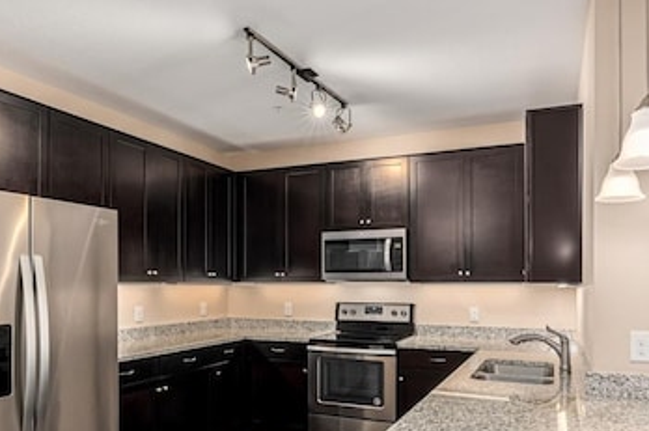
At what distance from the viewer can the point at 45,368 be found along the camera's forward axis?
2.48m

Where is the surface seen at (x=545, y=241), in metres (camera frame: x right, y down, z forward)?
(1.08, 0.14, 2.52)

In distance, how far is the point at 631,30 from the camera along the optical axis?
206 cm

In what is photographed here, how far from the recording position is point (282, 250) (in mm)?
4840

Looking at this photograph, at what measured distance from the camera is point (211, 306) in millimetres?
5158

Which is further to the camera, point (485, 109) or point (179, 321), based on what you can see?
point (179, 321)

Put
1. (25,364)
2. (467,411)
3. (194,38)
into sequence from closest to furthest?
(467,411) → (25,364) → (194,38)

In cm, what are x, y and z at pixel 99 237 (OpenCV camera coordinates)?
(-122, 14, 291)

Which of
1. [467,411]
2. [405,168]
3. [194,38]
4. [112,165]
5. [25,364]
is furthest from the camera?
[405,168]

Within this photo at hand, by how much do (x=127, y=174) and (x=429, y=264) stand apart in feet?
7.96

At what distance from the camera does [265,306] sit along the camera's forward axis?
524cm

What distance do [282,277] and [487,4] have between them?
9.80ft

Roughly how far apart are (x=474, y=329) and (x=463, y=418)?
2759 millimetres

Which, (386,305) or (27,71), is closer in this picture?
(27,71)

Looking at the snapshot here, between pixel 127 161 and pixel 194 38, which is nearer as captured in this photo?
pixel 194 38

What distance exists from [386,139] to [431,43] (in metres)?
1.85

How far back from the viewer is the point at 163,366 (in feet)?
12.1

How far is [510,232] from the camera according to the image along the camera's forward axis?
160 inches

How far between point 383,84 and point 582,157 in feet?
4.69

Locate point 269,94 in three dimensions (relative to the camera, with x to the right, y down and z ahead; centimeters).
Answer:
(-36, -79, 367)

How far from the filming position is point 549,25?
2.68 m

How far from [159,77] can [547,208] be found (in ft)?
7.89

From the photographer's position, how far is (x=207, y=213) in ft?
15.5
